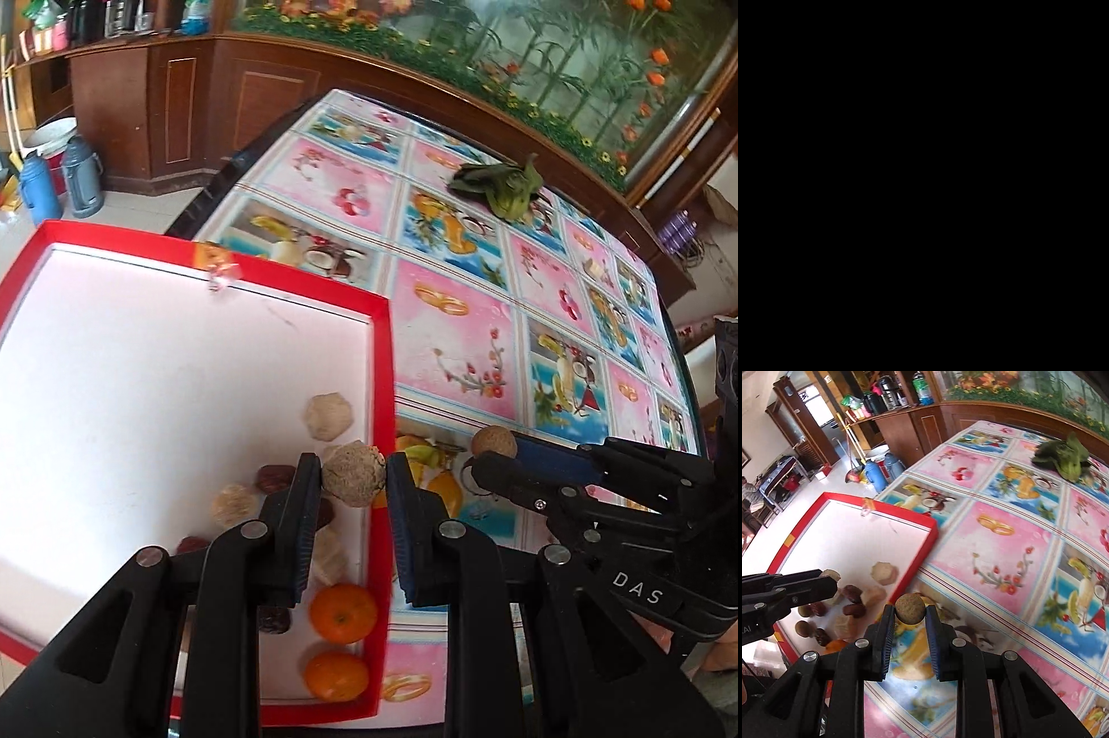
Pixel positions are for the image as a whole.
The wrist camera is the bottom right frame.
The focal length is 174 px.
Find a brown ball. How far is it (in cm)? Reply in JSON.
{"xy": [910, 608], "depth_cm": 11.3}
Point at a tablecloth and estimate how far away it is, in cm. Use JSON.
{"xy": [1003, 552], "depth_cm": 18.8}
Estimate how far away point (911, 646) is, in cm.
17.1
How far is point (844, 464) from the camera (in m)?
2.631
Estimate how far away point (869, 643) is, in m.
0.077
